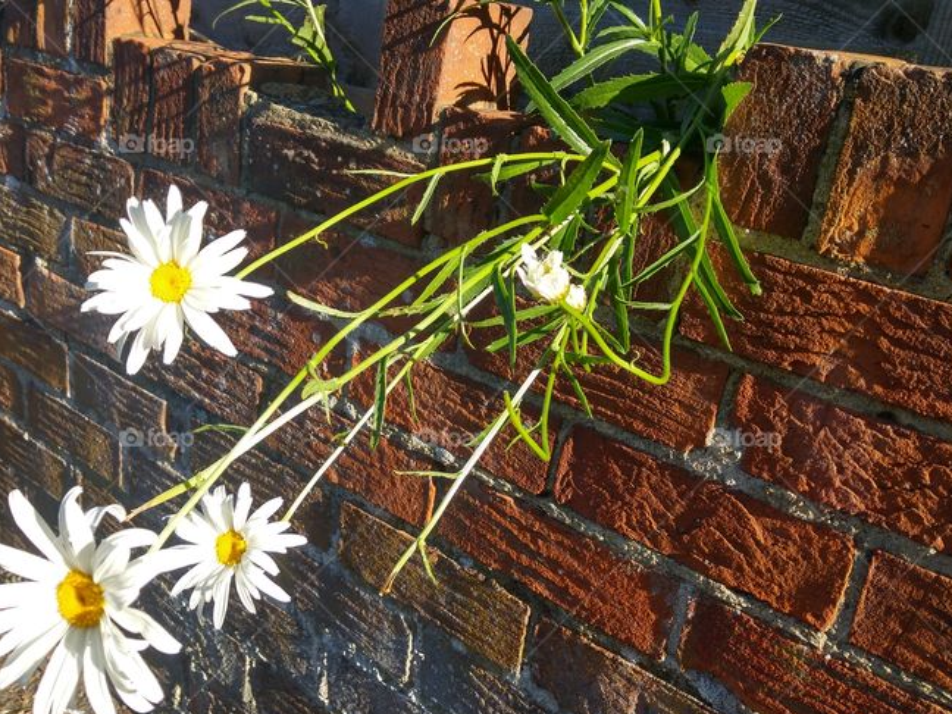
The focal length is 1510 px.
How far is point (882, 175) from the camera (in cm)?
77.6
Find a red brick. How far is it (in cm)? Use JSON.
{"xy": [893, 345], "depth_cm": 78.6}
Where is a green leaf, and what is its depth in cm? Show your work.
Location: (551, 103)
Endpoints: (506, 37), (588, 152)
Size in pixels = √((588 − 506)² + (152 − 37)²) = 141 px
Actual size ≈ 7.5 cm
Distance = focal length × actual size / size in pixels = 1510 × 7.5 / 141 = 80.3 cm
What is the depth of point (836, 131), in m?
0.788
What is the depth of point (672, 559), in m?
0.907
